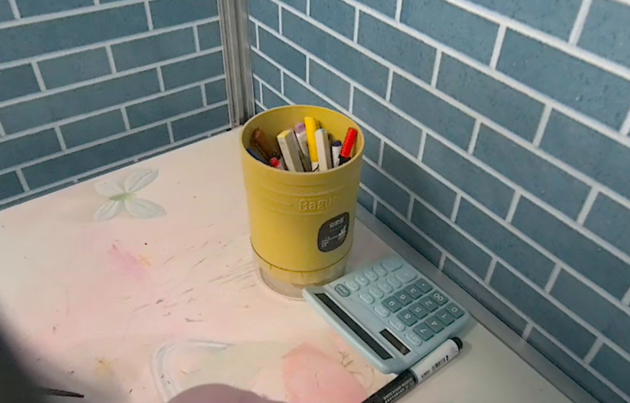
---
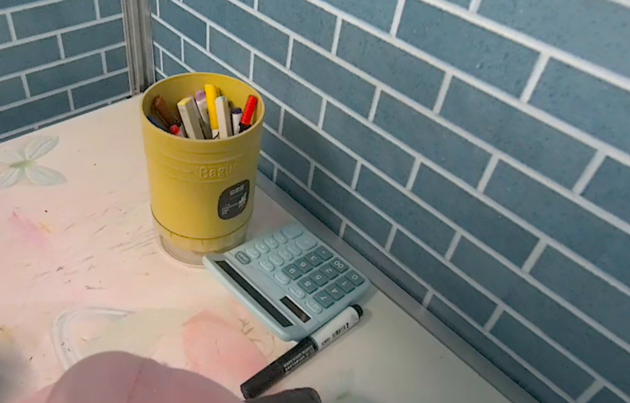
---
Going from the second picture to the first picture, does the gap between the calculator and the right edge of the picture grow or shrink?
Shrink.
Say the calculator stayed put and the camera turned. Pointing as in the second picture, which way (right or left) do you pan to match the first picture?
Left.
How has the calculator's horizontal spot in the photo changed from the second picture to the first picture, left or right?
Right.
